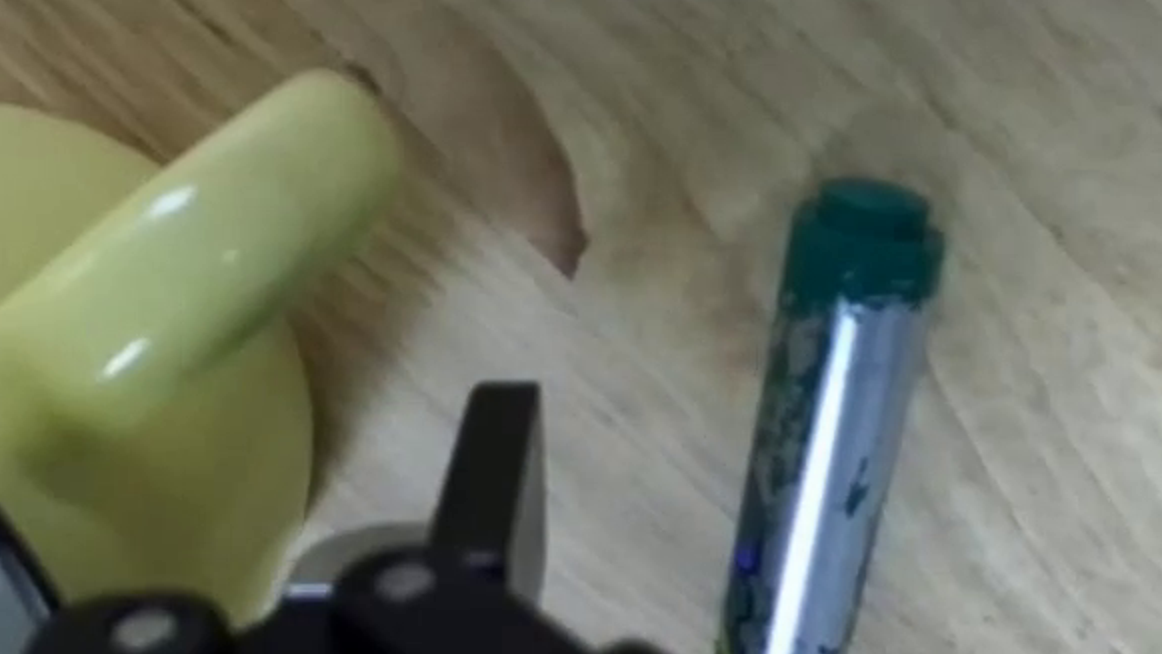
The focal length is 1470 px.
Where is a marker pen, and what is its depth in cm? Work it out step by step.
Location: (829, 481)
Endpoints: (753, 447), (890, 475)
Span in pixels = sqrt((890 - 753)^2 + (475 - 447)^2) = 140 px
True span: about 1.8 cm
Depth = focal length * true span / span in pixels = 1470 * 1.8 / 140 = 18.9 cm
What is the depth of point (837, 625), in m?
0.194
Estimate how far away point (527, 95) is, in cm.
19.2
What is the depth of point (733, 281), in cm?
19.8
